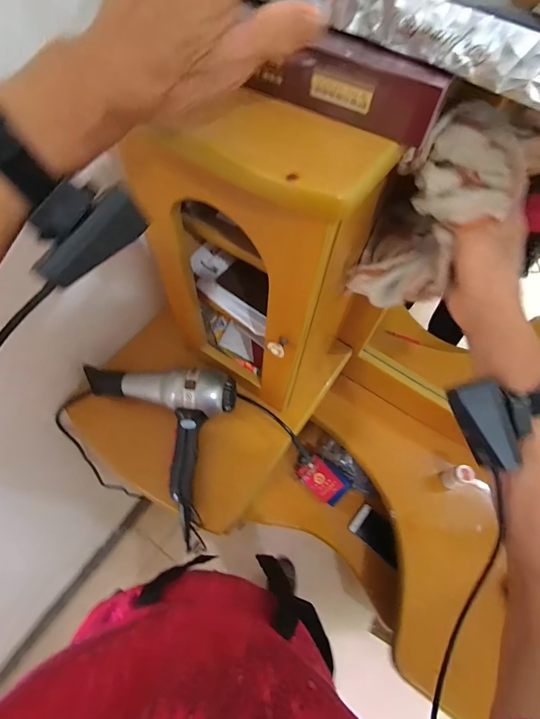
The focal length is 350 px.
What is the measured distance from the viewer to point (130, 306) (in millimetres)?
676

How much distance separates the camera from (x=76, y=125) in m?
0.187

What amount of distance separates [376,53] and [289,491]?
0.811 m

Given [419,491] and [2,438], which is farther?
[419,491]

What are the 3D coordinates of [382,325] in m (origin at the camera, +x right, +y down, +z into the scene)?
(0.341, -0.101, 1.072)

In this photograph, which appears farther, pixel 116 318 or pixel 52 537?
pixel 52 537

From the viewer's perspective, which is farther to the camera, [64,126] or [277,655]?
[277,655]

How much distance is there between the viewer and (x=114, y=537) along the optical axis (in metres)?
1.192

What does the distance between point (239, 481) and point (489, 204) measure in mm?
499

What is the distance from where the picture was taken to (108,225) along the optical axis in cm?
20.6

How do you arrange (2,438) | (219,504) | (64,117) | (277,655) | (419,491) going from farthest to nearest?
1. (419,491)
2. (2,438)
3. (219,504)
4. (277,655)
5. (64,117)

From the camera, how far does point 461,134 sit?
0.256 m

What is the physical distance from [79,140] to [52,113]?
0.61 inches

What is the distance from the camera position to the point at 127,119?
0.203 meters

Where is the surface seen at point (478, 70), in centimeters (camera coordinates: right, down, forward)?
(12.7, -17.6, 21.7)

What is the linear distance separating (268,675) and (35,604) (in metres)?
0.958

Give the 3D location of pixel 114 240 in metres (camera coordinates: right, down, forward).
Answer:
(-0.092, -0.071, 0.212)

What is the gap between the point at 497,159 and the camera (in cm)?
26.0

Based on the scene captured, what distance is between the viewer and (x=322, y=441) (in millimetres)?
856

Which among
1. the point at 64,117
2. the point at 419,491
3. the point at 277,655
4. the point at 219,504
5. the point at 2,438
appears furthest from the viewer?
the point at 419,491

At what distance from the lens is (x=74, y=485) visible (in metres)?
0.872

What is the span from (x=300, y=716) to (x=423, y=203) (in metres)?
0.358

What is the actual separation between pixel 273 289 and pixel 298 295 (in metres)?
0.035
